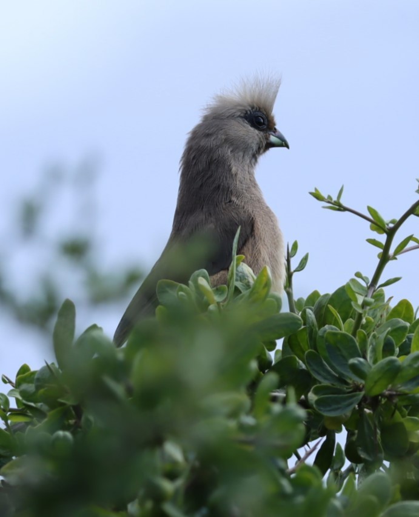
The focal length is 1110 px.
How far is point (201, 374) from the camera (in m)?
0.239
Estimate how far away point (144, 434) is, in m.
0.246
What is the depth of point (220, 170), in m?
0.561
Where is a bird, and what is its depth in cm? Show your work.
Position in the image: (221, 197)
Edges: (120, 345), (266, 77)
Size in pixels = sqrt((266 - 120)^2 + (345 - 77)^2) = 305 px
Physical size ≈ 15.0 cm
Depth = focal length * physical size / size in pixels = 1110 * 15.0 / 305 = 54.6 cm
